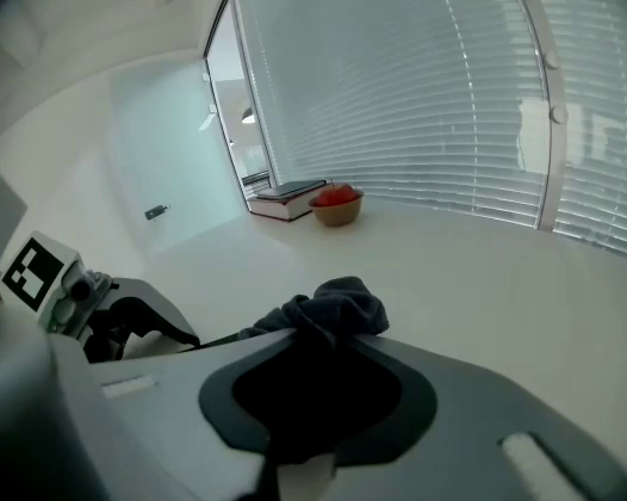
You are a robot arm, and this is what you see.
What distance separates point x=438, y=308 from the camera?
Around 14.2 cm.
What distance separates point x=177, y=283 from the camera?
Around 30.5 cm.
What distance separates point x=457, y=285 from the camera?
Around 15.6 cm.
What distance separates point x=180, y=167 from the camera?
Around 139.7 cm.
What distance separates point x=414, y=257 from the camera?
Around 21.7 cm.
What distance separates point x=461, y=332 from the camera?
Around 11.4 cm.
